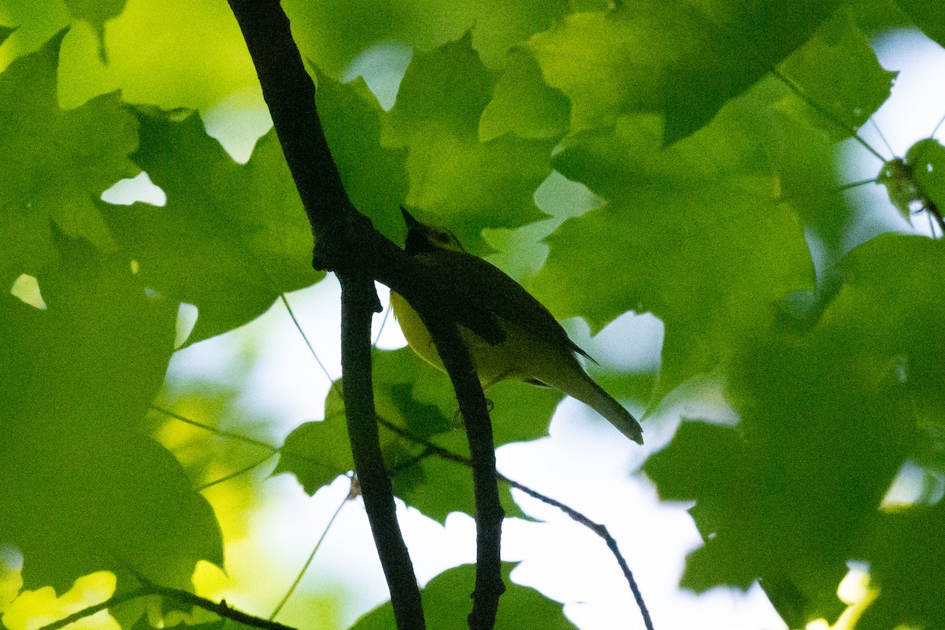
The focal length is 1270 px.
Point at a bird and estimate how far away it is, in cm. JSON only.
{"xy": [516, 323], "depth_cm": 45.3}
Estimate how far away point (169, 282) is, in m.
0.390
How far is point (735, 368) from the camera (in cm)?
39.3
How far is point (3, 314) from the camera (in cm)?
36.7
